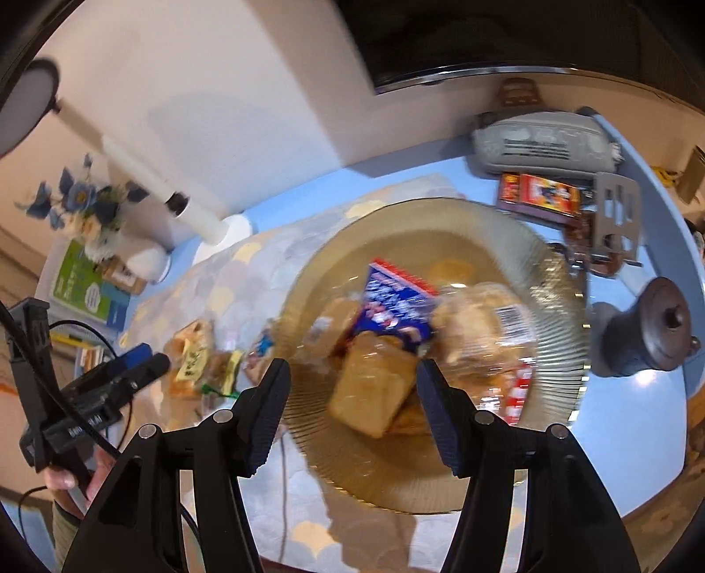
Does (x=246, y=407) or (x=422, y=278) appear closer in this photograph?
(x=246, y=407)

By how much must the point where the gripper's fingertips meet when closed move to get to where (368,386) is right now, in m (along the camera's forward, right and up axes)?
(0.075, 0.013, -0.036)

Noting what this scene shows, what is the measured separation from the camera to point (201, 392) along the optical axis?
0.318 m

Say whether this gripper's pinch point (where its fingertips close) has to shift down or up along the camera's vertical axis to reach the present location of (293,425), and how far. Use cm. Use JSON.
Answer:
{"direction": "down", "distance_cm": 7.8}

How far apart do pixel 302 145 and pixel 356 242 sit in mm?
231

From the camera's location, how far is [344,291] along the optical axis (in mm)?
284

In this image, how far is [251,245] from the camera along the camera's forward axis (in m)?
0.408

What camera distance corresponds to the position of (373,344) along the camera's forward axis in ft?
0.718

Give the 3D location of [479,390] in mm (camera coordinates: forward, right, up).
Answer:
(168, 91, -68)

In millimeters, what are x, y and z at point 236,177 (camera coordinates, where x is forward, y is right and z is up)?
(420, -202, 207)

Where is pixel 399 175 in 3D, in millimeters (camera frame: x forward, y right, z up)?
(378, 74, 179)

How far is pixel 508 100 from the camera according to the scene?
267 mm

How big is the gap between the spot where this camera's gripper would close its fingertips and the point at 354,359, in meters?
0.084

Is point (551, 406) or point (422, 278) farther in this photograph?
point (422, 278)

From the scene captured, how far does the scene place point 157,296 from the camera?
0.508 meters

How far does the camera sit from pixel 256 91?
0.283 metres

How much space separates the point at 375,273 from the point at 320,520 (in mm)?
283

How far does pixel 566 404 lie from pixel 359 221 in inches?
9.67

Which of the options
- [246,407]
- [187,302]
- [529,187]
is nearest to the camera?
[246,407]

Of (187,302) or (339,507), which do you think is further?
(187,302)

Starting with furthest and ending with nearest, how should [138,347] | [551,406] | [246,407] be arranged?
[138,347] → [551,406] → [246,407]

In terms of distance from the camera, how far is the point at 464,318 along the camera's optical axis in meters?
0.190

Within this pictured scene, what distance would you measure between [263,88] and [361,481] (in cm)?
46.2

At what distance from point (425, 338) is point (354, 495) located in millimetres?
151

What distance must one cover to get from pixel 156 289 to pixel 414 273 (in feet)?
1.967

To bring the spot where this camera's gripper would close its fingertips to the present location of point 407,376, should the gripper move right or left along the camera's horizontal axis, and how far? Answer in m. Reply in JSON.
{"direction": "right", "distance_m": 0.042}

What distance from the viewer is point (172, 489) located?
0.051 metres
